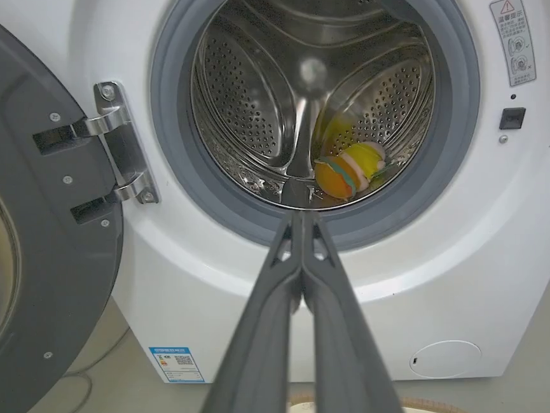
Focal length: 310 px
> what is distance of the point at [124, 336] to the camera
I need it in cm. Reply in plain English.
It's about 75.2 cm away.
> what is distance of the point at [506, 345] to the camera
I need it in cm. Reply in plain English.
It's about 45.1 cm away.
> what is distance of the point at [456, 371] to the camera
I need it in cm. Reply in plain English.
It's about 50.0 cm away.
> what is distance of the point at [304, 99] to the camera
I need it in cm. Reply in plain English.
It's about 69.7 cm away.
